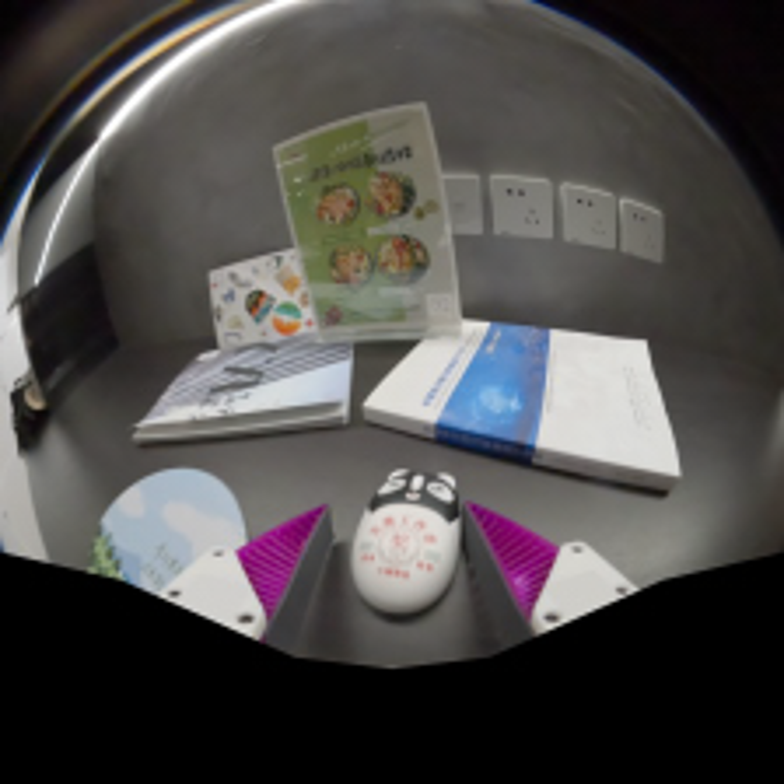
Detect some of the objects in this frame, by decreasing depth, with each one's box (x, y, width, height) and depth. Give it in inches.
white patterned card: [210, 248, 105, 102], 18.6 in
gray striped book: [133, 340, 221, 104], 13.9 in
white wall socket: [444, 175, 39, 59], 13.6 in
white wall socket: [490, 175, 63, 63], 13.1 in
white wall socket: [560, 182, 60, 66], 12.1 in
white book with blue band: [364, 318, 315, 172], 9.7 in
white panda computer mouse: [350, 469, 112, 143], 4.9 in

